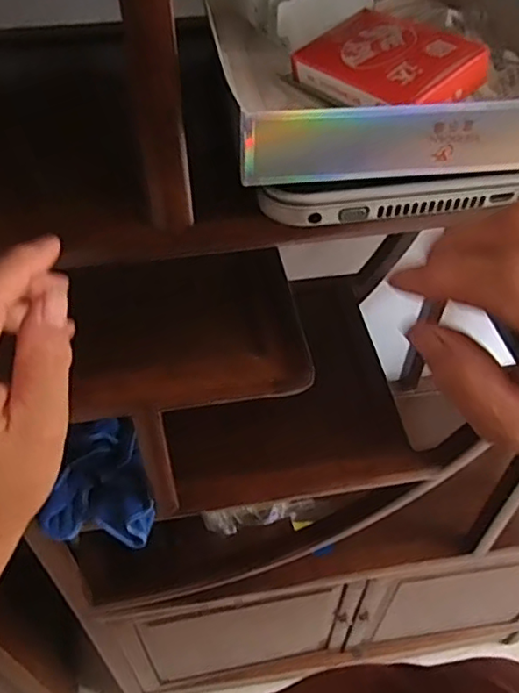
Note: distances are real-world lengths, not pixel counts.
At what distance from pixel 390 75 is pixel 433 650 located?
1.290 m

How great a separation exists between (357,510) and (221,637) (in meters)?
0.518

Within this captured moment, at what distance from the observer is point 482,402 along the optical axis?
8.88 inches

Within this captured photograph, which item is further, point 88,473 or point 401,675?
point 88,473

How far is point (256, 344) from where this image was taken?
21.46 inches

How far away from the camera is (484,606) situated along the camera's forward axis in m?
1.354

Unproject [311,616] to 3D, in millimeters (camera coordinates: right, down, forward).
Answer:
(108, 563, 1240)

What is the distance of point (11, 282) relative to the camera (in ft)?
0.800

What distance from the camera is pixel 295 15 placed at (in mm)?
454

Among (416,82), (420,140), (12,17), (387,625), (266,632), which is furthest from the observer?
(387,625)

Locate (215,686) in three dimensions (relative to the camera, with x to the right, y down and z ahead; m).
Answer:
(-0.093, 0.704, 1.229)

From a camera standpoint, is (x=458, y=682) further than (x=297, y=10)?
No

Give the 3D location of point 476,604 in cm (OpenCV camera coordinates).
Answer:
(49.5, 59.1, 136.3)

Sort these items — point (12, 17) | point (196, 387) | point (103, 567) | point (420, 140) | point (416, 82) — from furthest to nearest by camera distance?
point (103, 567), point (12, 17), point (196, 387), point (416, 82), point (420, 140)

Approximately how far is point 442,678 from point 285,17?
47.1 cm

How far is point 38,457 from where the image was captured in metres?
0.254

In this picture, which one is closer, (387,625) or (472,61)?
(472,61)

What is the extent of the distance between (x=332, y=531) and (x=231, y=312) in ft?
1.732

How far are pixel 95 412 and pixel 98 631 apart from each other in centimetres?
58.5

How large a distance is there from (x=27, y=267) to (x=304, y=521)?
2.571ft

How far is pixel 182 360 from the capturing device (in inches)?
20.38

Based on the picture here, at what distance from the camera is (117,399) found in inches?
20.05

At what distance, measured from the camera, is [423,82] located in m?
0.364
